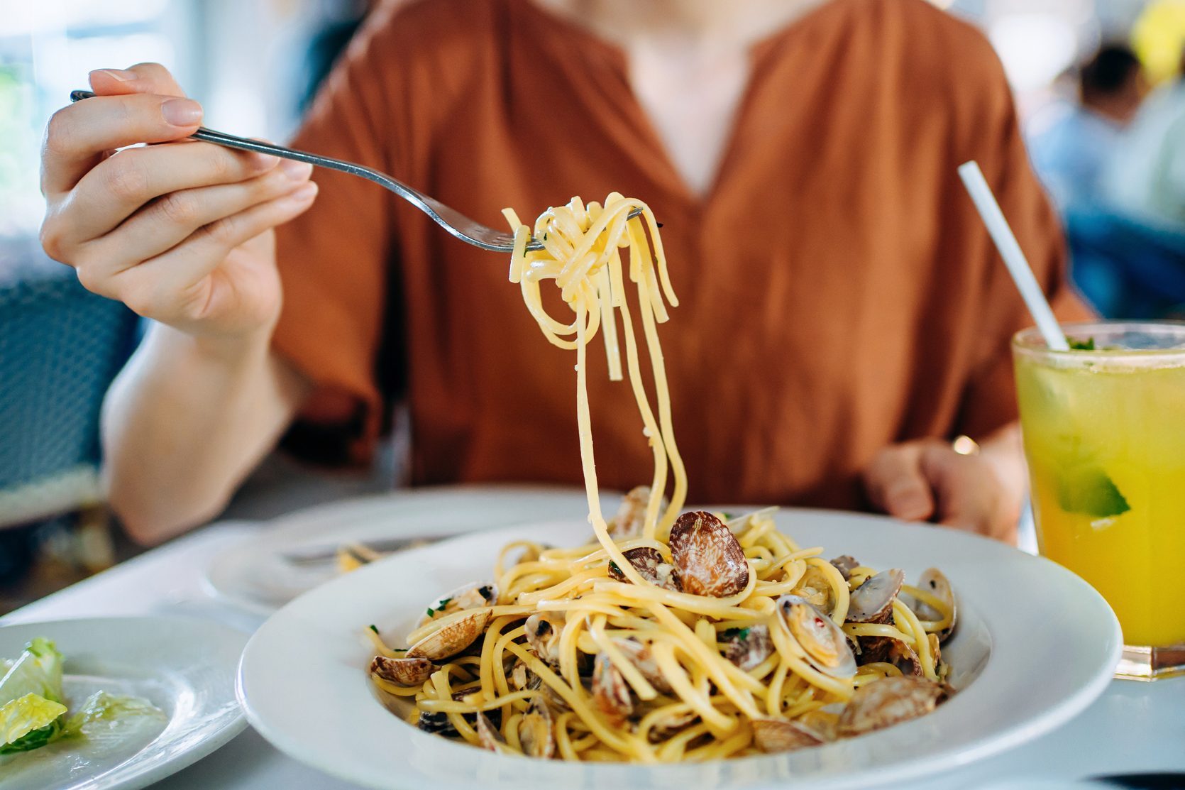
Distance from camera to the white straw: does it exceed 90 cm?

nope

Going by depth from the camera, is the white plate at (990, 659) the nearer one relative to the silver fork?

yep

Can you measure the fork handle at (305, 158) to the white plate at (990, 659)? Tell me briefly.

About 27.9 cm, straight-line.

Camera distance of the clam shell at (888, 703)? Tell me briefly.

Its depth is about 41.2 cm.

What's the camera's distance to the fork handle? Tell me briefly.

That's 49.5 cm.

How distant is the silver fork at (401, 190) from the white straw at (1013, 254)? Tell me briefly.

That's roughly 22.8 cm.

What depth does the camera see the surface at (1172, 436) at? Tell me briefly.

Depth: 48.5 cm.

